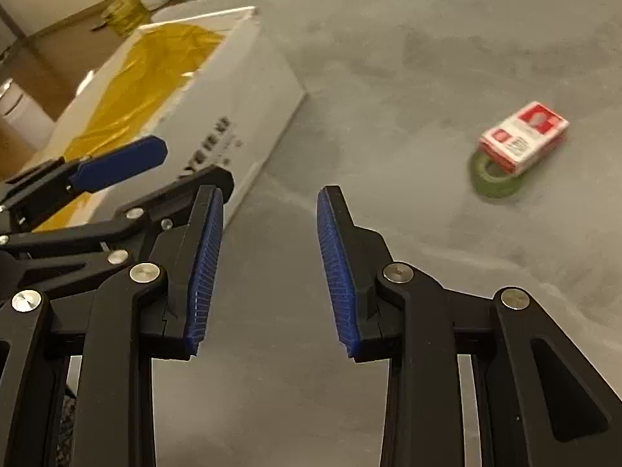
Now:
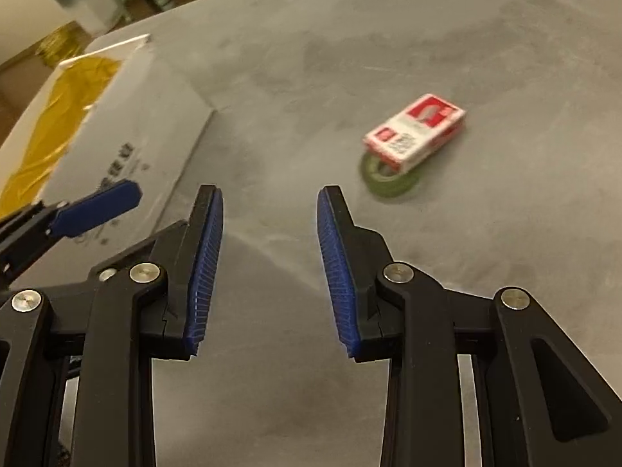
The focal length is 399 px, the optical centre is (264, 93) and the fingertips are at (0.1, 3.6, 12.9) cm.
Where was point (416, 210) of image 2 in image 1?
[520, 213]
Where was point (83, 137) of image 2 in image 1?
[182, 106]
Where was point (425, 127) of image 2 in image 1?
[536, 132]
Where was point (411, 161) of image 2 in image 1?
[524, 164]
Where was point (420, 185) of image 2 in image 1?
[524, 189]
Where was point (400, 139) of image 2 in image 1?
[515, 141]
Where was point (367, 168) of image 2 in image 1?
[477, 167]
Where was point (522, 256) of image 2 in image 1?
[613, 264]
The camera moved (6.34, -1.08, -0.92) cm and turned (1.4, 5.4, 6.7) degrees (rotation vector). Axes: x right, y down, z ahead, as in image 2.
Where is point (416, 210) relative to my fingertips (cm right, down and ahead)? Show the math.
Same point in image 1: (520, 213)
Lens distortion: too large to triangulate
Depth by eye ≈ 25.5 cm
Right of the camera ≈ 10.6 cm
Down from the camera ≈ 8.1 cm
From the fingertips = (right, down, depth) − fingertips = (10.6, 8.1, 25.5) − (0.1, 3.6, 12.9) = (10.5, 4.5, 12.6) cm
Would closing now pinch that exact spot? no
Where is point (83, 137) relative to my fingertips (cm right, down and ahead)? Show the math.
Same point in image 1: (182, 106)
Lens distortion: too large to triangulate
Depth by eye ≈ 32.3 cm
Right of the camera ≈ -15.9 cm
Down from the camera ≈ 3.8 cm
From the fingertips = (right, down, depth) − fingertips = (-15.9, 3.8, 32.3) − (0.1, 3.6, 12.9) = (-16.0, 0.2, 19.4) cm
Would closing now pinch that exact spot? no
